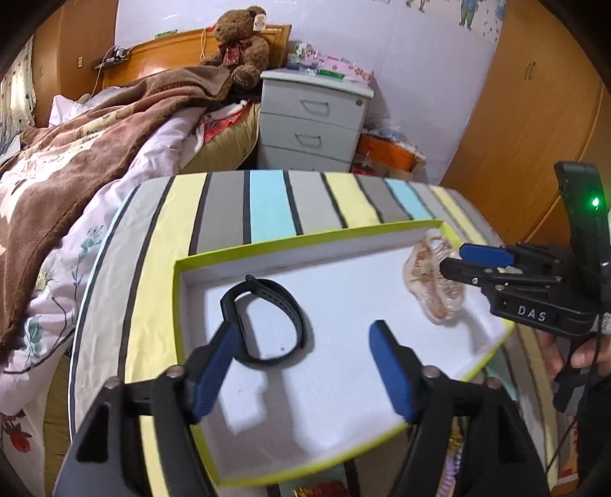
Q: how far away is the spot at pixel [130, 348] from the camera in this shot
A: It's about 13.2 centimetres away.
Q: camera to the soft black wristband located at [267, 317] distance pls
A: The depth is 16.9 centimetres.
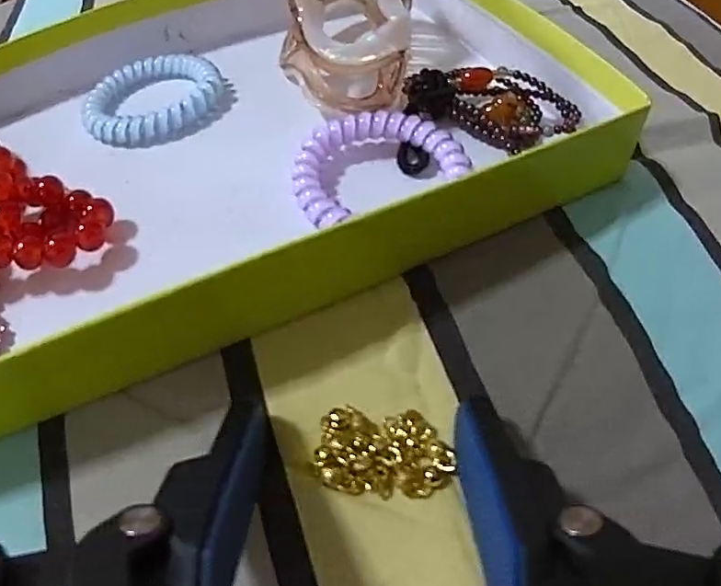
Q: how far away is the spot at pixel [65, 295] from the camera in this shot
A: It's about 14.4 centimetres away.
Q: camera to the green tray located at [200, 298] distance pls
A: The depth is 11.7 centimetres.
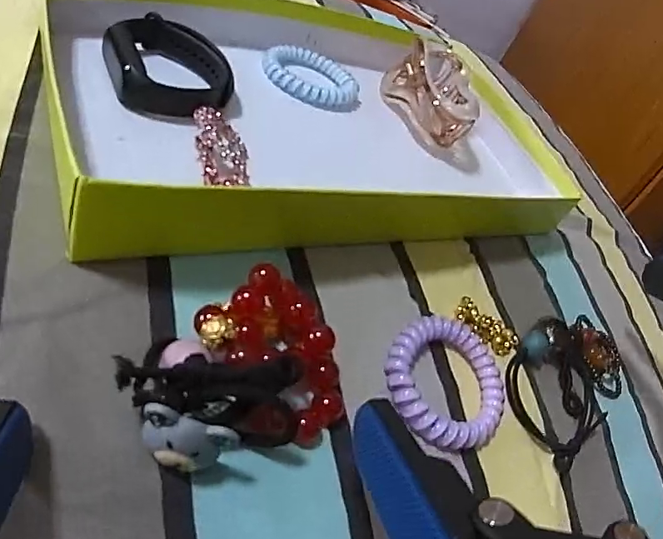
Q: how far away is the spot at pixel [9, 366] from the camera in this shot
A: It's about 11.1 centimetres away.
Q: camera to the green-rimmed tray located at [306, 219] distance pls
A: The depth is 17.2 centimetres.
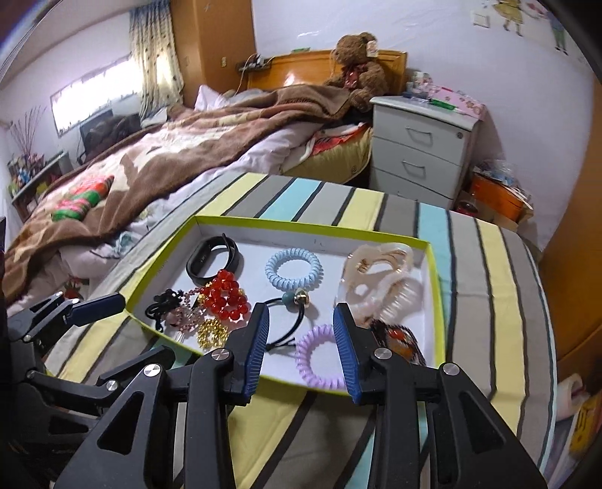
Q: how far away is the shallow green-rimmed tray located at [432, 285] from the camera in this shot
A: It's about 18.1 centimetres away.
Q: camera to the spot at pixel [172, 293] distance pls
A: The depth is 19.9 centimetres.
